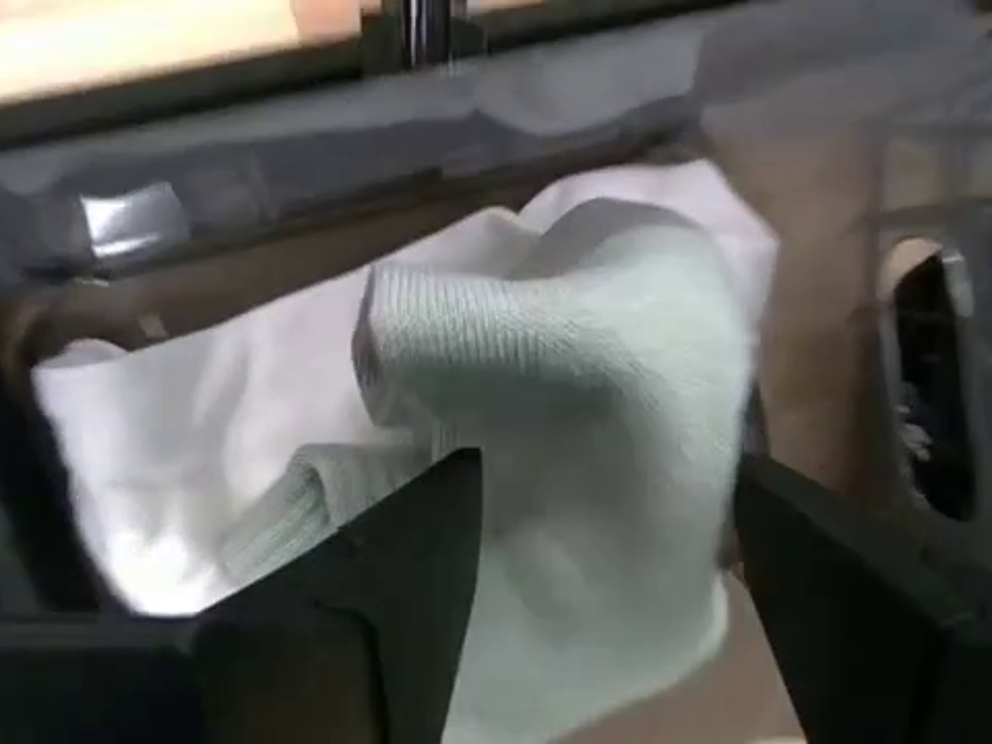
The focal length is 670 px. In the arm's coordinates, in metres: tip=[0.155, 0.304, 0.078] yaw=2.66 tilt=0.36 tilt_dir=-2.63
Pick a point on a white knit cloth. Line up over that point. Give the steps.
White knit cloth: at (587, 393)
Going straight down, the gripper lands at: (612, 493)
Error right in the picture ≈ -0.006 m
Error up in the picture ≈ 0.017 m
Picture right, in the arm's axes = (cos(yaw), sin(yaw)) = (cos(2.66), sin(2.66)) = (-0.886, 0.463)
Picture up, in the arm's axes = (-sin(yaw), cos(yaw)) = (-0.463, -0.886)
Move = error right × picture right + error up × picture up = -0.006 × (-0.886, 0.463) + 0.017 × (-0.463, -0.886) = (-0.003, -0.018) m
New position = tip + move = (0.155, 0.304) + (-0.003, -0.018) = (0.152, 0.286) m
Length of the move = √((-0.003)² + (-0.018)²) = 0.018 m
Lined up before moving (within 0.02 m)? 0.018 < 0.02, so yes
